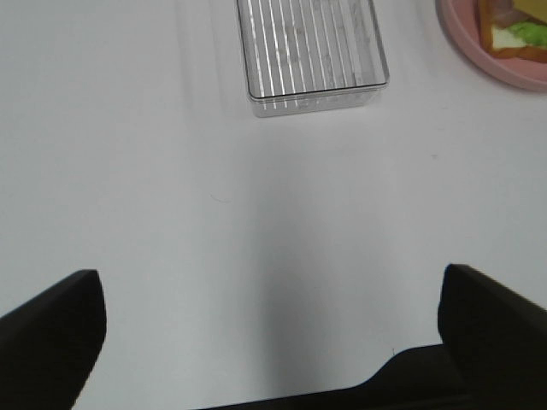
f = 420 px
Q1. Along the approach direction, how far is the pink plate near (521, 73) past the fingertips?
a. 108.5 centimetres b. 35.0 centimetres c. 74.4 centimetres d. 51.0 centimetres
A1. b.

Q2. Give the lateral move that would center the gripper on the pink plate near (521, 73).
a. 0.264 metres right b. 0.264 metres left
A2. a.

